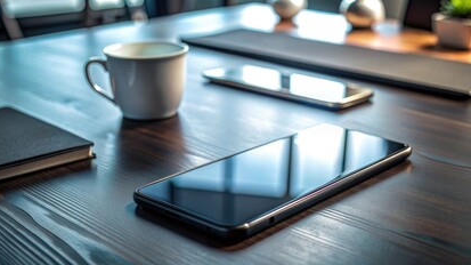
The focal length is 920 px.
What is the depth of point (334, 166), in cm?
62.7
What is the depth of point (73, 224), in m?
0.578
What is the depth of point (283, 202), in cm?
58.0
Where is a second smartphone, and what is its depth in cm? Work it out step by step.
Position in the image: (291, 86)
Endpoints: (203, 72), (368, 98)
Size in pixels = sqrt((368 - 203)^2 + (98 - 72)^2) = 167 px
Real size ≈ 15.0 cm
Distance = focal length * real size / size in pixels = 920 * 15.0 / 167 = 82.6 cm
